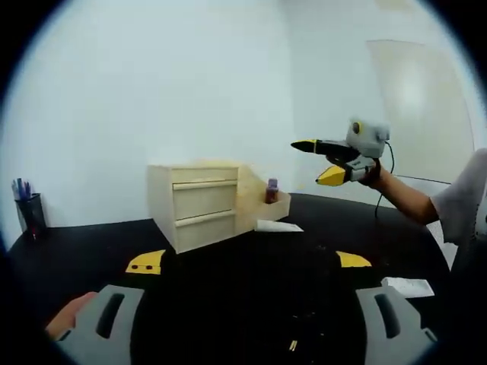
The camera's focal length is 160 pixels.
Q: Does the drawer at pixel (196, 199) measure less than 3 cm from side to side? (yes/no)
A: no
